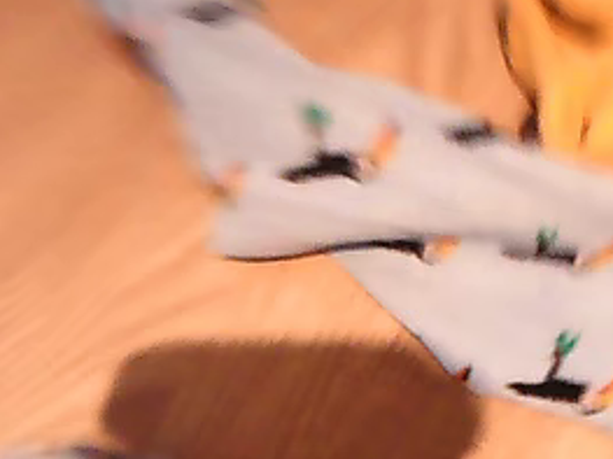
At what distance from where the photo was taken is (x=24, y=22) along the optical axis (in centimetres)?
35.5

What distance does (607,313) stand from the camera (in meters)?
0.267

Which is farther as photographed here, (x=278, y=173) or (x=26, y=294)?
(x=26, y=294)

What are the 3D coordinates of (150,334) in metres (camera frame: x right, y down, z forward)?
(-0.043, 0.029, 0.299)

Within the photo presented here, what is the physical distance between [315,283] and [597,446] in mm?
90

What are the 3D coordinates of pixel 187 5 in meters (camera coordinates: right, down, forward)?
(-0.028, -0.053, 0.265)

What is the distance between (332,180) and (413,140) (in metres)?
0.023

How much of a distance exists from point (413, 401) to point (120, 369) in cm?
8.1

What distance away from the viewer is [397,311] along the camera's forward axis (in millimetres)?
286

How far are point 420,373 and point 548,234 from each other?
0.051 meters

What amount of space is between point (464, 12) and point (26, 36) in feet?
0.451

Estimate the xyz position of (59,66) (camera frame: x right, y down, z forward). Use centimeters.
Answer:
(-7.5, -5.0, 34.5)

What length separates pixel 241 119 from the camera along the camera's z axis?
10.73 inches

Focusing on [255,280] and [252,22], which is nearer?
[252,22]

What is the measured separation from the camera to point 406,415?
277 mm

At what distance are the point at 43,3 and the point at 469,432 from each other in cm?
19.5

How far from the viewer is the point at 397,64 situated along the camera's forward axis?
329mm

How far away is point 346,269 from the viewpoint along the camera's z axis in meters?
0.296

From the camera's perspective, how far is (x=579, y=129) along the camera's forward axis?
26.7 cm

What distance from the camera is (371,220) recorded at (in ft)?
0.896
